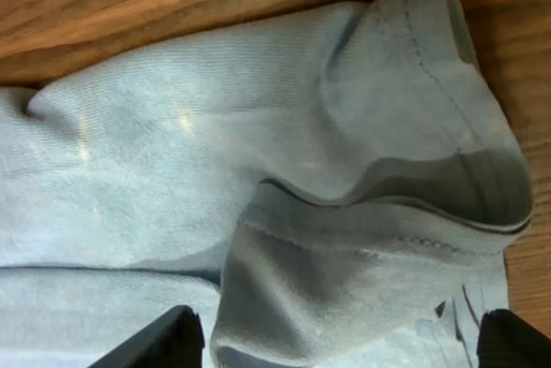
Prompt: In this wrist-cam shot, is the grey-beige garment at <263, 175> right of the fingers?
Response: No.

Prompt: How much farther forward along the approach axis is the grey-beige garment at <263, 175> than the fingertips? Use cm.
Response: The approach depth from the fingertips to the grey-beige garment at <263, 175> is about 6.5 cm.

